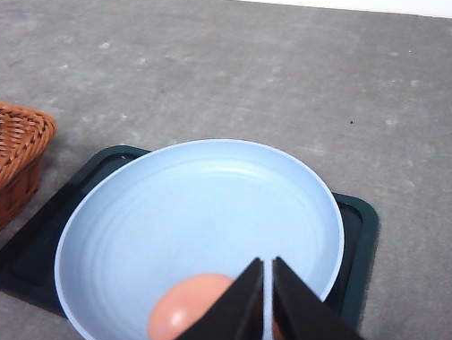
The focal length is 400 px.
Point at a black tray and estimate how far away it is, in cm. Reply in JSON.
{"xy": [22, 266], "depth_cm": 30.3}
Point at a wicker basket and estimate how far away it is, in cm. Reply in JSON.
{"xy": [12, 133], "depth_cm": 36.2}
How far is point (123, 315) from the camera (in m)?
0.266
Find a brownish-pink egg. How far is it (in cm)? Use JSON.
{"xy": [185, 302], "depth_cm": 22.9}
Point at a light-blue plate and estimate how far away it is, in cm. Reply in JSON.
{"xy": [201, 206], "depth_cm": 33.3}
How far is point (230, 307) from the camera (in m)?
0.090
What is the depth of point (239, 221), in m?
0.322
